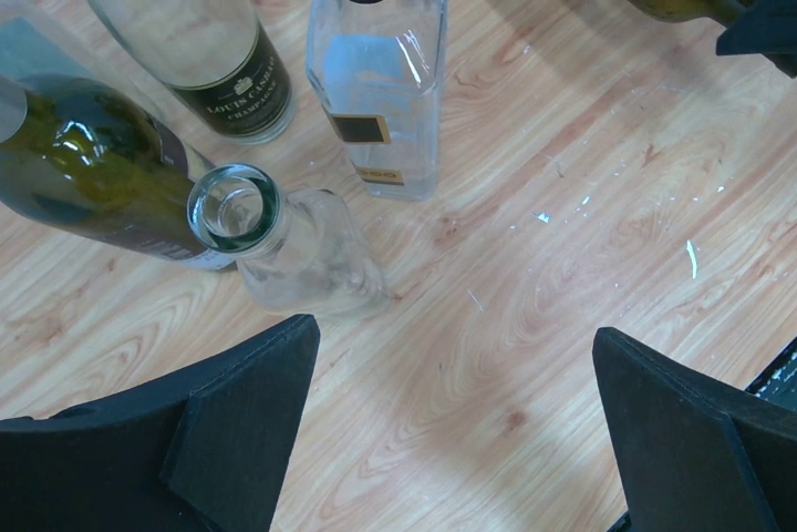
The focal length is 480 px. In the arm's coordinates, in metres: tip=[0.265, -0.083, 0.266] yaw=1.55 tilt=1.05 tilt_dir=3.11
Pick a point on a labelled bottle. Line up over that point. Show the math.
Labelled bottle: at (373, 38)
Spot straight below the gripper: (450, 347)
Offset right in the picture ≈ -0.039 m
Offset up in the picture ≈ 0.132 m
Picture right, in the arm's axes = (cos(yaw), sin(yaw)) = (cos(1.55), sin(1.55)) = (0.021, 1.000)
Picture up, in the arm's axes = (-sin(yaw), cos(yaw)) = (-1.000, 0.021)
Move = offset right × picture right + offset up × picture up = -0.039 × (0.021, 1.000) + 0.132 × (-1.000, 0.021) = (-0.133, -0.036) m
New position = tip + move = (0.265, -0.083) + (-0.133, -0.036) = (0.132, -0.119) m
Distance to move = √((-0.133)² + (-0.036)²) = 0.138 m
Lined up to begin with (within 0.02 m)? 0.138 ≥ 0.02, so no
